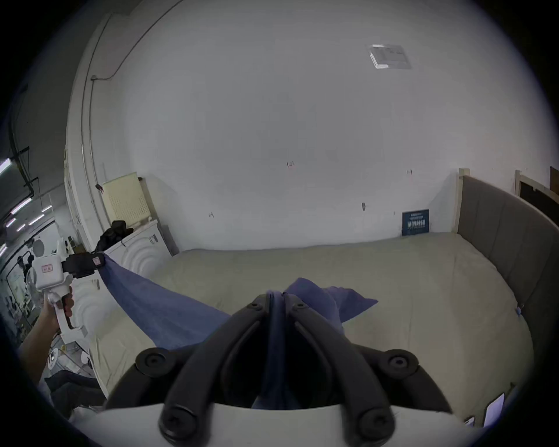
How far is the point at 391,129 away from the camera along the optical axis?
59.1cm

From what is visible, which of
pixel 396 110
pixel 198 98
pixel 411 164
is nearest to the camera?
pixel 396 110

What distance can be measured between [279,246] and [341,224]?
1.303ft

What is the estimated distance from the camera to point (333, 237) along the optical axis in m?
0.902

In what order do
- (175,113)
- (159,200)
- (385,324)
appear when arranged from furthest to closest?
(159,200), (175,113), (385,324)

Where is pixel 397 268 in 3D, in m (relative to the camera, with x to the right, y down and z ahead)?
(0.482, 0.181, 0.549)

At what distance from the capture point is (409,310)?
0.362 m

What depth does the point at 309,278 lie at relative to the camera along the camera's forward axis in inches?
26.28

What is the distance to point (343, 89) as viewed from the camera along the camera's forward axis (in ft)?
1.901

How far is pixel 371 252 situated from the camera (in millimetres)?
708

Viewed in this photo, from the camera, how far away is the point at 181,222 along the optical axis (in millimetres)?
1249

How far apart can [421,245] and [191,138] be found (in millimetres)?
1464

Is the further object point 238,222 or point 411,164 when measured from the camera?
point 238,222

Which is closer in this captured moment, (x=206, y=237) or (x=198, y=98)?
(x=198, y=98)

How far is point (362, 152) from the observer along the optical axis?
685 mm

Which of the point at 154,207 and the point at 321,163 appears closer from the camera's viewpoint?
the point at 321,163

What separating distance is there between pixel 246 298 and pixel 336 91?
102.4 centimetres

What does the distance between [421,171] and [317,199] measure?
1.955ft

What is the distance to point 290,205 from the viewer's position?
2.972ft

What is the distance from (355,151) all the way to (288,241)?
0.633 meters

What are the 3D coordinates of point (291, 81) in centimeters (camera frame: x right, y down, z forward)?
(6.0, -71.1, 62.4)

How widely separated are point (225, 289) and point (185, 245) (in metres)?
0.895

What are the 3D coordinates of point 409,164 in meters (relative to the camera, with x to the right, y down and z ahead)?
(0.650, -0.296, 0.625)
